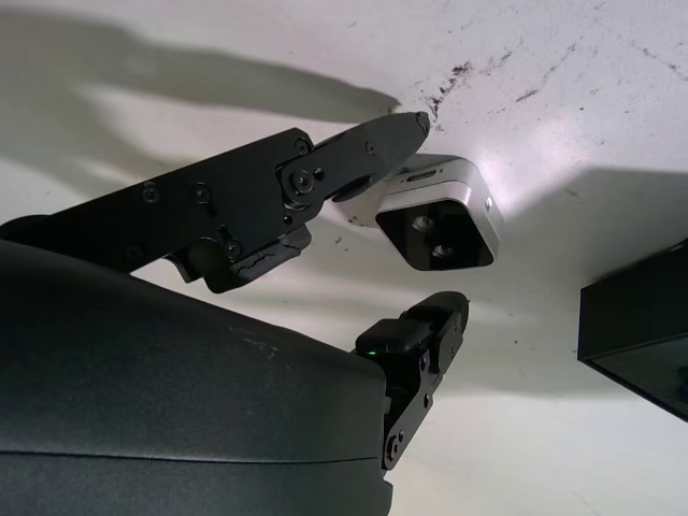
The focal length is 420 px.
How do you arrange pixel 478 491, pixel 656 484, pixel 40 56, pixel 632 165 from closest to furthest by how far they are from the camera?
pixel 632 165 → pixel 40 56 → pixel 656 484 → pixel 478 491

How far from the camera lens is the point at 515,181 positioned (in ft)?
0.53

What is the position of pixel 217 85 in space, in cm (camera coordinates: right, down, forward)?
(-5.7, -7.3, 17.8)

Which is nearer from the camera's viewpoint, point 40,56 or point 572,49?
point 572,49

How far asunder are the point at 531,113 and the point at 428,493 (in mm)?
898

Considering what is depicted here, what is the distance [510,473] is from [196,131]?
0.52 meters

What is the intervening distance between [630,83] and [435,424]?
1.343 feet

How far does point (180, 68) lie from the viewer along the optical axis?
0.581 feet

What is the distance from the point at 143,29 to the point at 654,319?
8.84 inches

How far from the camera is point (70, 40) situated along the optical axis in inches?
7.36

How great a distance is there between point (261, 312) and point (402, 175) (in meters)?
0.23

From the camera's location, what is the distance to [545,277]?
20.1 cm

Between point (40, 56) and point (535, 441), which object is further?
point (535, 441)

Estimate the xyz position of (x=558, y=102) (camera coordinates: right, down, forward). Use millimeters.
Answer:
(65, -49, 133)

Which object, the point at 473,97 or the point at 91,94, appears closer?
the point at 473,97

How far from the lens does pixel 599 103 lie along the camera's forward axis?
0.13m

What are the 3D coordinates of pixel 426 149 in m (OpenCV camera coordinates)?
(0.029, -0.043, 0.167)

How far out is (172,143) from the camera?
0.22 meters

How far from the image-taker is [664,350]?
14.9 cm

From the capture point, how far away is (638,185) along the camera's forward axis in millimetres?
145

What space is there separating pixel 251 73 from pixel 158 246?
114 millimetres

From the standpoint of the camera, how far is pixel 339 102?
16.3 cm

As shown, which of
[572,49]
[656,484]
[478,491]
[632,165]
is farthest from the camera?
[478,491]
